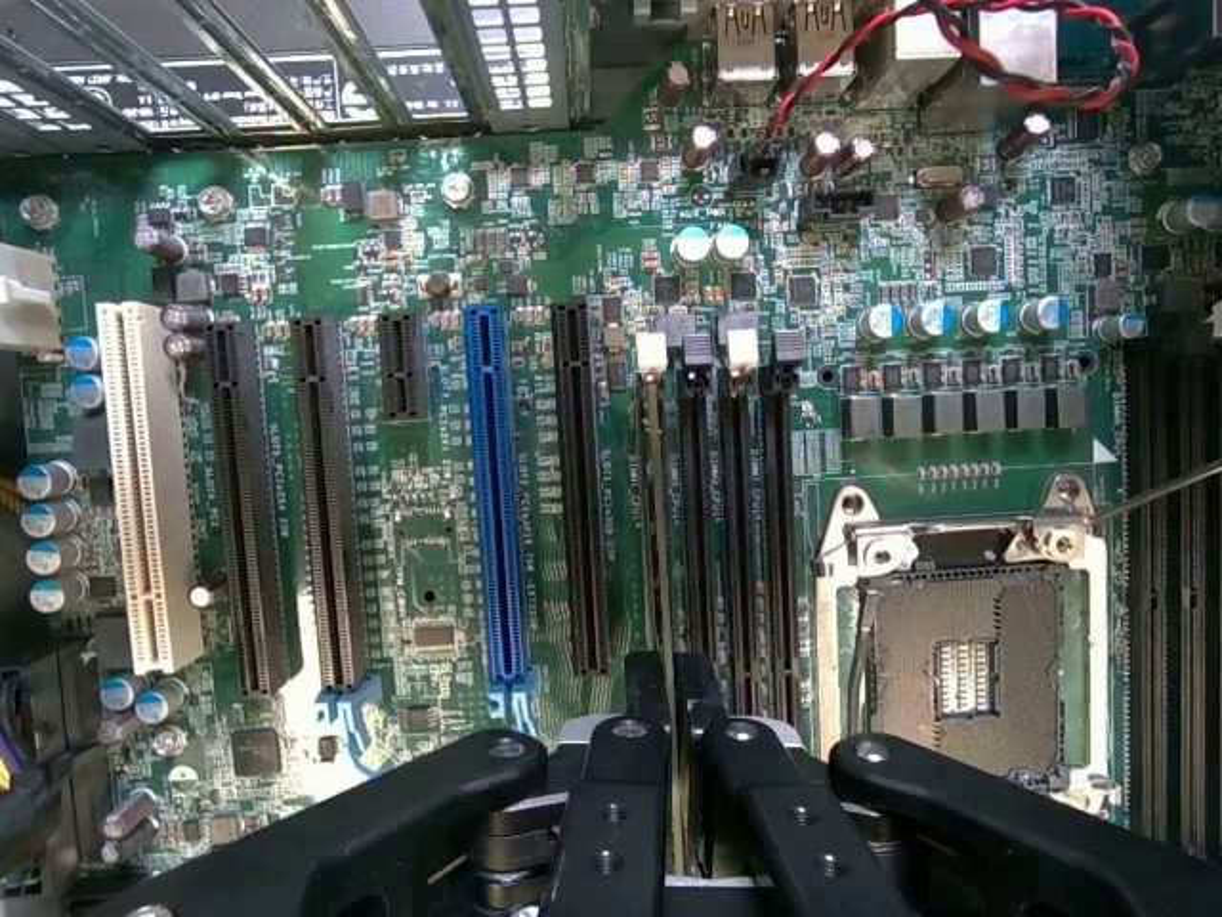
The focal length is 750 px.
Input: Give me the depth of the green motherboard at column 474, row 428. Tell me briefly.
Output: It's about 180 millimeters away.
